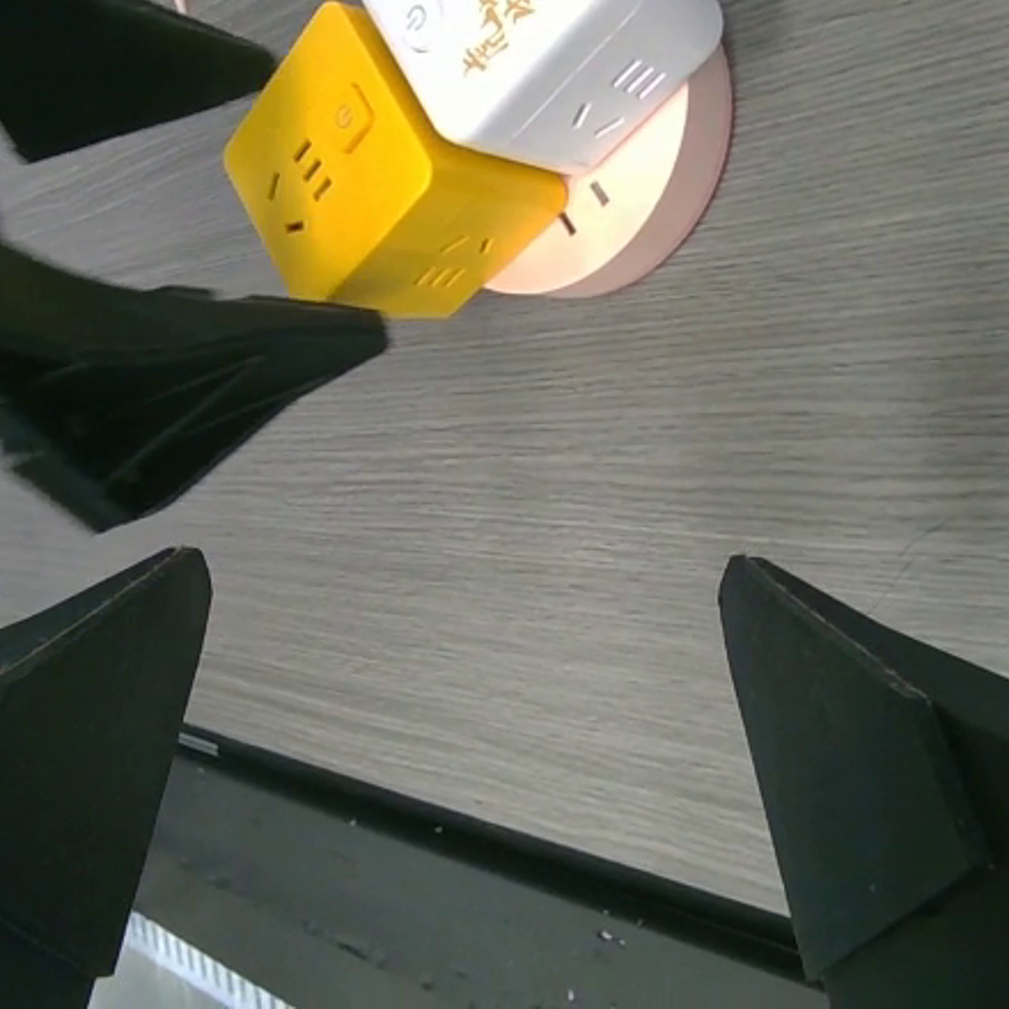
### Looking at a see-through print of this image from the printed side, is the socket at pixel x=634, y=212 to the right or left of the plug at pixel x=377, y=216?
right

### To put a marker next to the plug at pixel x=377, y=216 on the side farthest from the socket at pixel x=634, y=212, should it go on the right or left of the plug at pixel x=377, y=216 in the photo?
left

